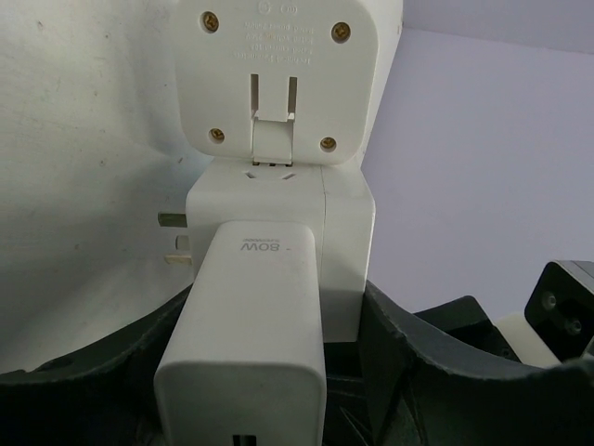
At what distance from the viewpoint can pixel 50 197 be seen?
0.111 metres

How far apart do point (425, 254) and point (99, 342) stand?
0.699 m

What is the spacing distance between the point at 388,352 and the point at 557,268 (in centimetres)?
14.0

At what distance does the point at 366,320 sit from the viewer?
123 millimetres

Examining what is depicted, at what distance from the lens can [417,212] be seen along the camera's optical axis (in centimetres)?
72.8

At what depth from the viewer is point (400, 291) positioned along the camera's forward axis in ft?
2.389

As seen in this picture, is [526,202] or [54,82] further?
[526,202]

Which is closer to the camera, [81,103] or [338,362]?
[81,103]

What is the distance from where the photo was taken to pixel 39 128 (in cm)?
10.2

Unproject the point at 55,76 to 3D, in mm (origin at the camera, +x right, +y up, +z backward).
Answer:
(-71, 43, -102)

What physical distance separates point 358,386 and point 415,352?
0.306ft

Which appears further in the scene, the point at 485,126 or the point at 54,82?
the point at 485,126

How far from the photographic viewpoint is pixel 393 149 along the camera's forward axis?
0.745 m

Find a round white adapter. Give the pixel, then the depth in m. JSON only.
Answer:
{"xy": [278, 74], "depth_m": 0.112}

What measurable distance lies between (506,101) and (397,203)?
0.287 m

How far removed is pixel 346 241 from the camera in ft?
0.389

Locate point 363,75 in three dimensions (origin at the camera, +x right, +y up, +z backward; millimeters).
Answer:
(19, 47, -113)

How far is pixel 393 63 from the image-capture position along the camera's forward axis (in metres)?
0.751
